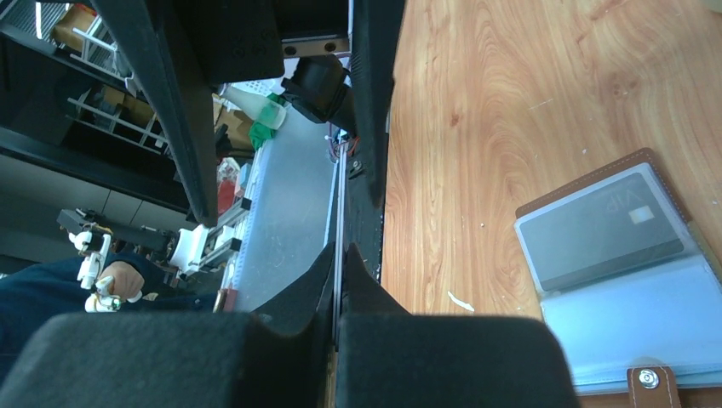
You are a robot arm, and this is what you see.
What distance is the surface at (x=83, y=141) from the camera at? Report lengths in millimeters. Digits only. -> 4156
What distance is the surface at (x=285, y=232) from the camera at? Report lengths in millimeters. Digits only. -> 686
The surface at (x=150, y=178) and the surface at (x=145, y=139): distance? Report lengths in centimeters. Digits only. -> 57.7
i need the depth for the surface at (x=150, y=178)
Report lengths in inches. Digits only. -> 168.2
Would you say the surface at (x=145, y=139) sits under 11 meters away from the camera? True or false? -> true
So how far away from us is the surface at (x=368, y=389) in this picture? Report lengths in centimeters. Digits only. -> 2.9
